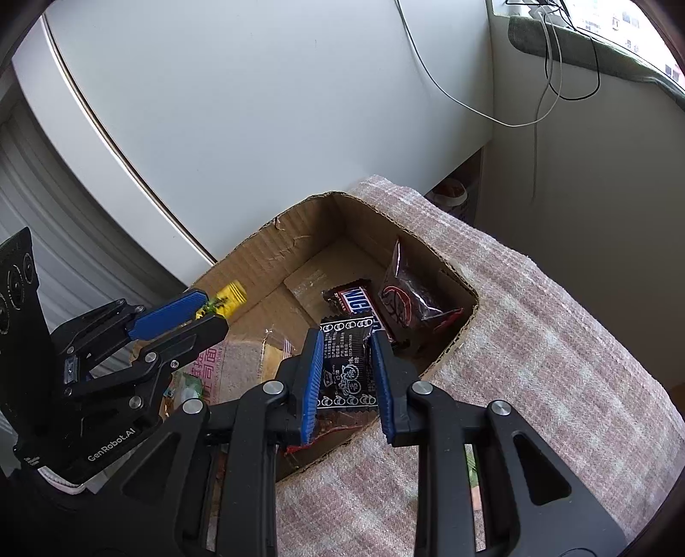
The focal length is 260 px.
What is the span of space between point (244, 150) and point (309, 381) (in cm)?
22.4

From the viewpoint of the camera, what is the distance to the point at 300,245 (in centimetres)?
25.0

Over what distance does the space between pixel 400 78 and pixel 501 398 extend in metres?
0.369

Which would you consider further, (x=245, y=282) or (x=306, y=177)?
(x=306, y=177)

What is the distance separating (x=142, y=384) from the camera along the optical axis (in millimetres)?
88

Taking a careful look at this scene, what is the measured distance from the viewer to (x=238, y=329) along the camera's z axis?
24.0 cm

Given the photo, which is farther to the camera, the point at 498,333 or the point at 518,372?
the point at 498,333

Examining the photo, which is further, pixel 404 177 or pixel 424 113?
pixel 404 177

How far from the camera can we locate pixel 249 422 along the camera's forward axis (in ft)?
0.202

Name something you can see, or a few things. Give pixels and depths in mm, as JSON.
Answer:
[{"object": "black patterned packet", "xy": [347, 369], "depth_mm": 114}, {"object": "checked pinkish cloth", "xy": [535, 343], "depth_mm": 160}, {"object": "dark red bag", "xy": [407, 300], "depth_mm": 162}]

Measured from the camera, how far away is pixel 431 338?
0.535ft

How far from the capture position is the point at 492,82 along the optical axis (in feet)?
1.260

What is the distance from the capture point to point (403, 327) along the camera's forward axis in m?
0.171

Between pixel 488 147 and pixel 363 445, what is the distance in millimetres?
667

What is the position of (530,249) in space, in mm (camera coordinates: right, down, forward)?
(524, -62, 607)

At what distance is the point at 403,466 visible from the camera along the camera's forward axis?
0.472 ft

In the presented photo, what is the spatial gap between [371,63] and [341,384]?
0.324 meters

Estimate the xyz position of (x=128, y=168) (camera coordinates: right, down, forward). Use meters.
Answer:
(-0.182, -0.087, 0.155)
